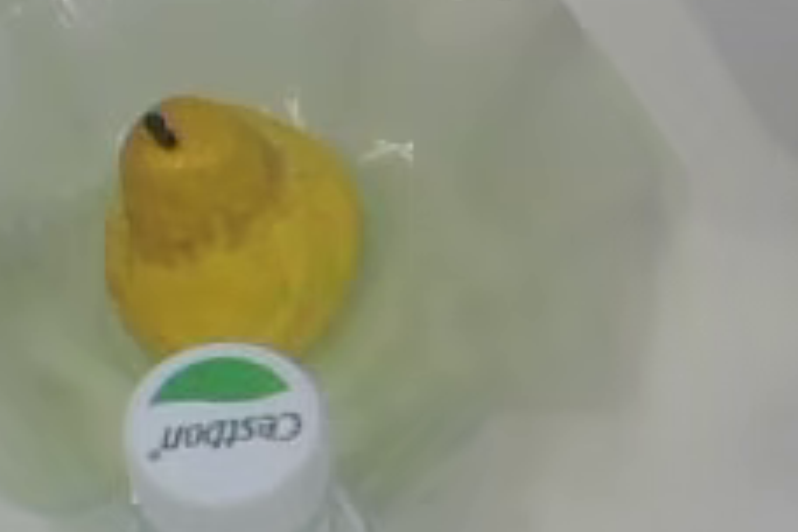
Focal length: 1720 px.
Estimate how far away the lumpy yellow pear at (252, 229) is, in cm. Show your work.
Physical span: about 6.8 cm
Endpoints: (106, 229), (362, 229)
Span in pixels = 362 - 106 = 256 px
Distance from the camera = focal length * physical span / span in pixels = 1720 * 6.8 / 256 = 45.7 cm
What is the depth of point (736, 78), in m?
0.546
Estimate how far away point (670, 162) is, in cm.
52.8
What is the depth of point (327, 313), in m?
0.466
